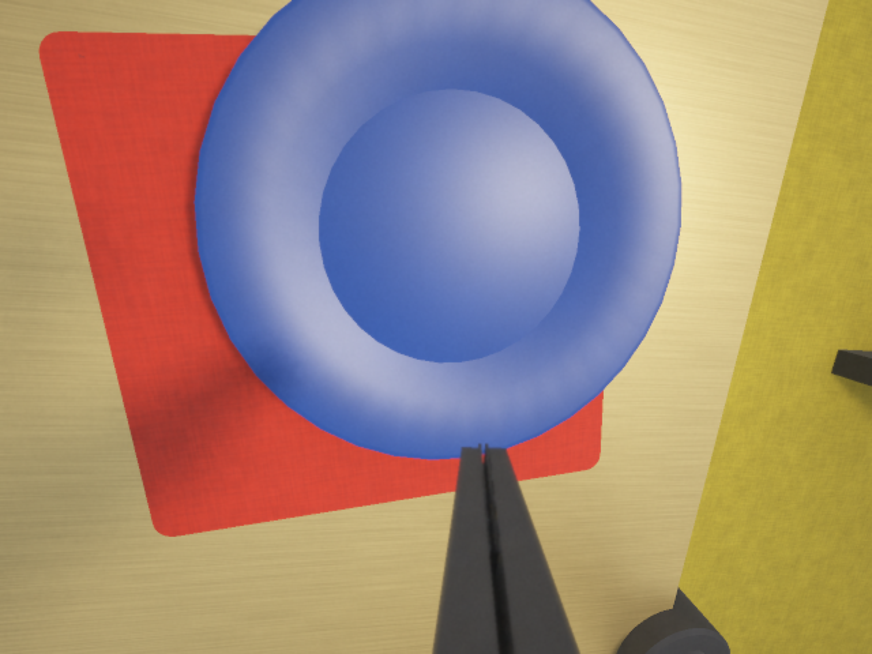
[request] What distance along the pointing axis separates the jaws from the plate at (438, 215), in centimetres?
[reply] 16.0 centimetres
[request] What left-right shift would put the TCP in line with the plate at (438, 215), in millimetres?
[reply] 13 millimetres left
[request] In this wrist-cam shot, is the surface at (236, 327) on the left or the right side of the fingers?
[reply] Left
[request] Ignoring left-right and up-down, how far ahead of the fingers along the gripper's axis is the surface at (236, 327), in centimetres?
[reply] 10.9 centimetres
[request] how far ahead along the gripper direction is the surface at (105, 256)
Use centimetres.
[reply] 12.5 centimetres
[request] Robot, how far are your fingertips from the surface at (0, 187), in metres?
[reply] 0.248 metres
